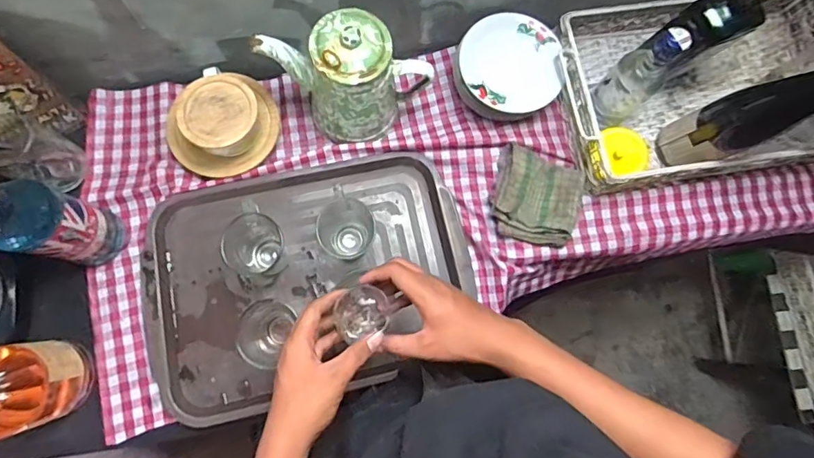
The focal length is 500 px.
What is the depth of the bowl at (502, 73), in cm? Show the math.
Edge pixels: (453, 71), (563, 71)
Physical size ≈ 16.1 cm
Apparent size = 563 - 453 = 110 px
Distance from the camera = focal length · physical size / apparent size = 500 · 16.1 / 110 = 73.2 cm
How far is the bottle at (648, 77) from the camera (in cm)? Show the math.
Edge pixels: (686, 28), (597, 120)
Physical size ≈ 16.9 cm
Apparent size = √((686 - 597)² + (120 - 28)²) = 128 px
Distance from the camera = focal length · physical size / apparent size = 500 · 16.9 / 128 = 66.0 cm
